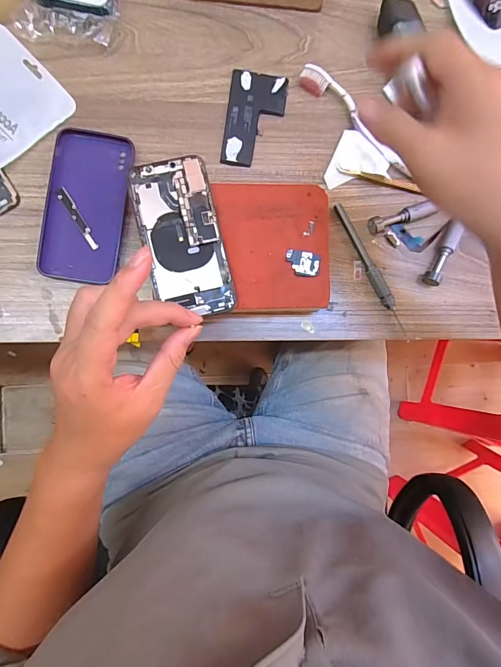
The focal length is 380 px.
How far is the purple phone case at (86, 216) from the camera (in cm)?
36.2
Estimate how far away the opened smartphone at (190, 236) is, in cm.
33.3
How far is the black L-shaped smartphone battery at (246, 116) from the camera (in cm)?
38.2
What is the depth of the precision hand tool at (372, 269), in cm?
38.6
